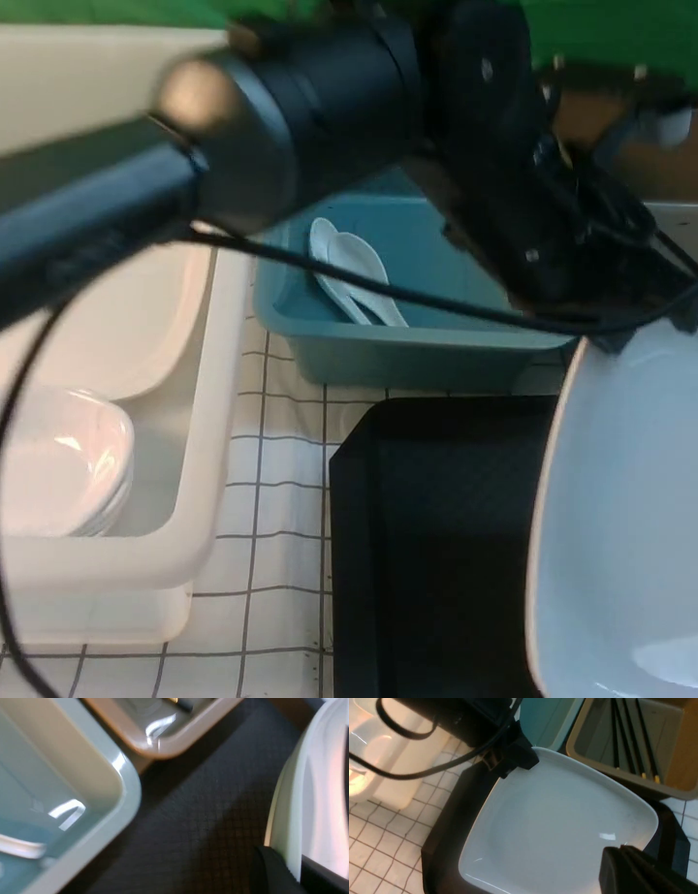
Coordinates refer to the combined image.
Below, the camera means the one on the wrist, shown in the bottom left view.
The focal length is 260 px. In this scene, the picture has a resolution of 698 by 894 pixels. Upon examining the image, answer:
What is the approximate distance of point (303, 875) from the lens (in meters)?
0.09

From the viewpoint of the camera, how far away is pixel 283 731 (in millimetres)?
332

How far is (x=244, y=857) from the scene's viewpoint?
28.6 centimetres

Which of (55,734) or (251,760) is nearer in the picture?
(55,734)

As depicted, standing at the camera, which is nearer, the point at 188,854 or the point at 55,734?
the point at 55,734

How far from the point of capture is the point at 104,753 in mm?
183

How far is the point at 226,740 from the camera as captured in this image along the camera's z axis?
30.8 cm

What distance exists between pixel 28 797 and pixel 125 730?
0.13 m

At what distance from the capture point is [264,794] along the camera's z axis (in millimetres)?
308

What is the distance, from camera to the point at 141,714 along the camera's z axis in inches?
11.39

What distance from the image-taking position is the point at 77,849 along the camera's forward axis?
0.556 ft

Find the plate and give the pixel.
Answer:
[321, 787]

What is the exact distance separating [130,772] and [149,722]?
4.83 inches

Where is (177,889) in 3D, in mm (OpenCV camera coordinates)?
(2, 96, 262)

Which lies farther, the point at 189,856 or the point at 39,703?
the point at 189,856

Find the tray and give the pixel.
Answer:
(125, 793)

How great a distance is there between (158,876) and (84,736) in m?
0.15

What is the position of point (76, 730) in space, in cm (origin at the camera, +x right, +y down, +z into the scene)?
(-6.8, -4.5, 18.1)

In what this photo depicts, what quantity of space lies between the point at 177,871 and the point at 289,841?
18.1 cm
